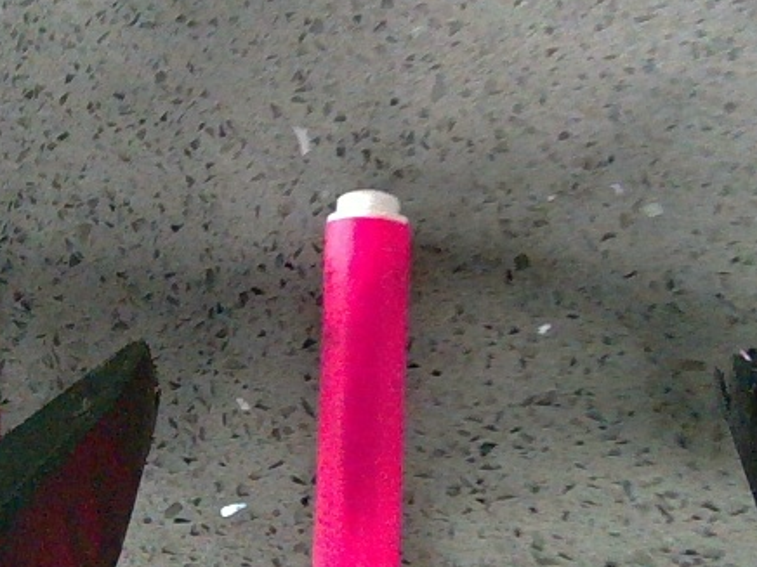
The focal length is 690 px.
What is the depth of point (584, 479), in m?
0.129
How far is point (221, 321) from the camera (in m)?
0.137
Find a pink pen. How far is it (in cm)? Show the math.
Pixel: (367, 245)
Endpoints: (319, 403), (403, 407)
Span in the image = √((403 − 319)² + (407 − 403)²) = 84 px
Real span ≈ 1.5 cm
Depth = focal length × real span ÷ span in the image = 690 × 1.5 ÷ 84 = 12.3 cm
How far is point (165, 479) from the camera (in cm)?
13.3
